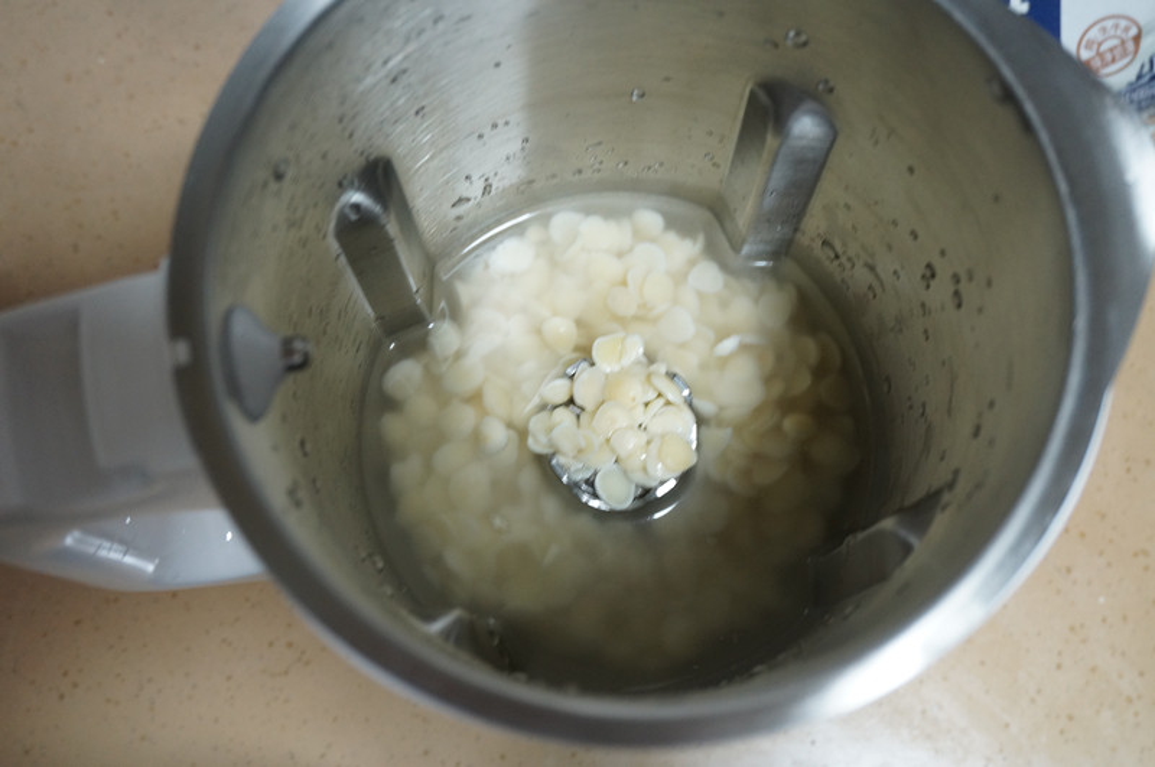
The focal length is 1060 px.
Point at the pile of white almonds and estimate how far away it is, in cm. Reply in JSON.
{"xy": [641, 334], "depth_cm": 28.3}
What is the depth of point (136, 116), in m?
0.281
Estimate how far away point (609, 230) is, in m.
0.288
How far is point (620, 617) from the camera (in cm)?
26.0
